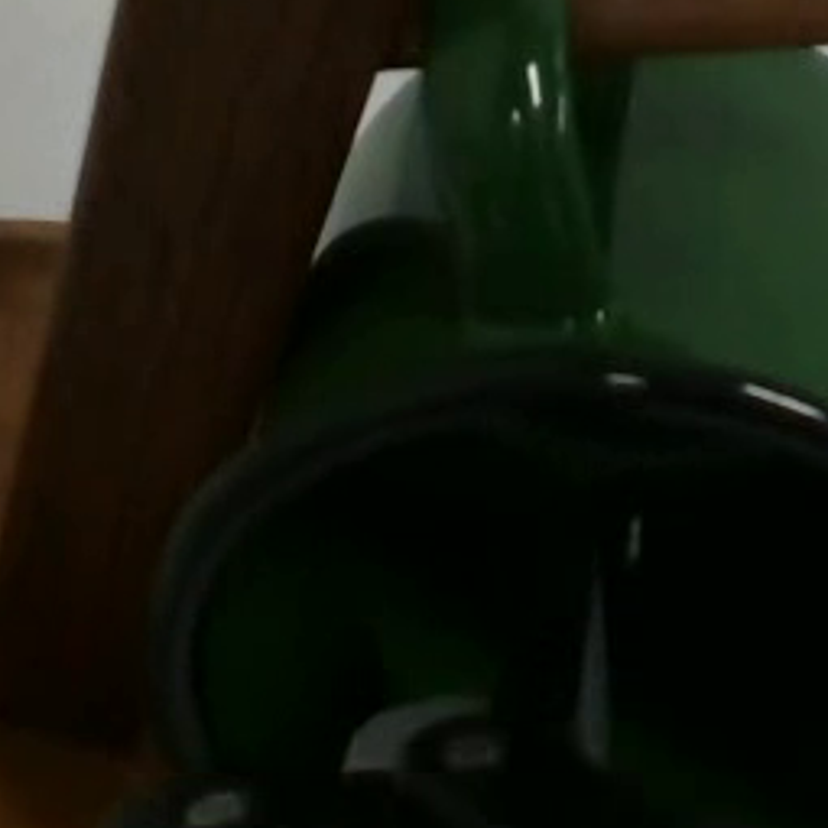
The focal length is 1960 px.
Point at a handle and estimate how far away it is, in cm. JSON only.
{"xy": [504, 105], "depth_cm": 17.3}
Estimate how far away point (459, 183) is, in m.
0.17
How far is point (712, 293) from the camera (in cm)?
18.1
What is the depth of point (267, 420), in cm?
19.8
